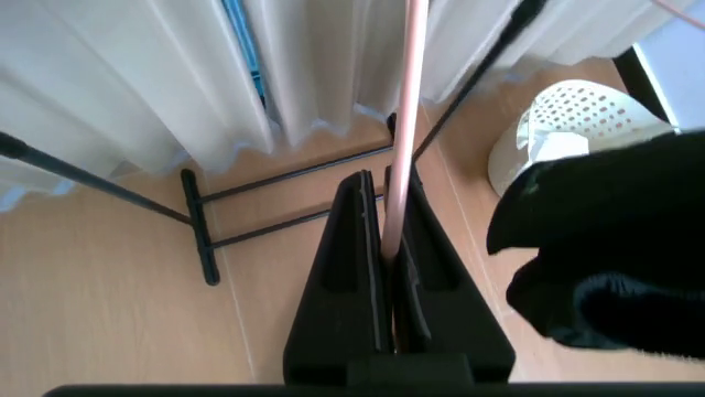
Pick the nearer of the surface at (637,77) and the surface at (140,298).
the surface at (140,298)
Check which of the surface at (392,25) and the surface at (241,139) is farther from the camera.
the surface at (241,139)
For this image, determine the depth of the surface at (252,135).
111.6 centimetres
